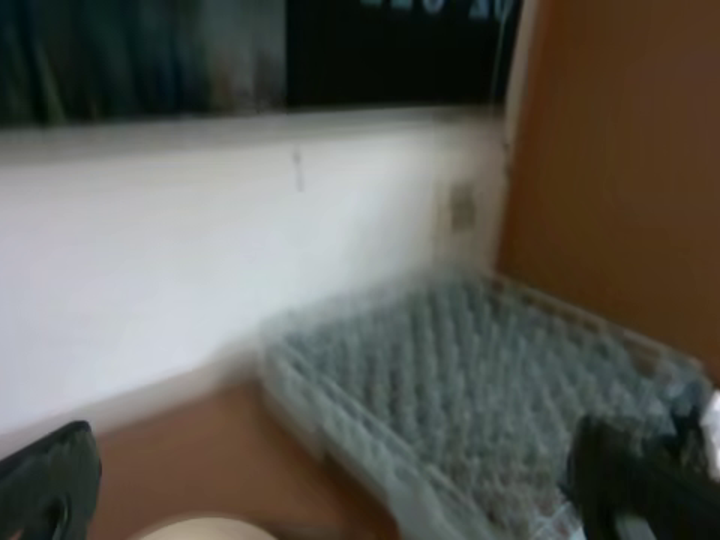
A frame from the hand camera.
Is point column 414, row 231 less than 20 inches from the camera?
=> Nope
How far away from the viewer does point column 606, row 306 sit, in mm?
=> About 995 millimetres
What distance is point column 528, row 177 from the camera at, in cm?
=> About 107.9 centimetres
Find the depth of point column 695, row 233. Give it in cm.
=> About 84.6 centimetres
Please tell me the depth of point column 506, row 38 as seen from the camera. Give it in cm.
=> About 100.3 centimetres
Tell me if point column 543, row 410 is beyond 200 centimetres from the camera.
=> Nope
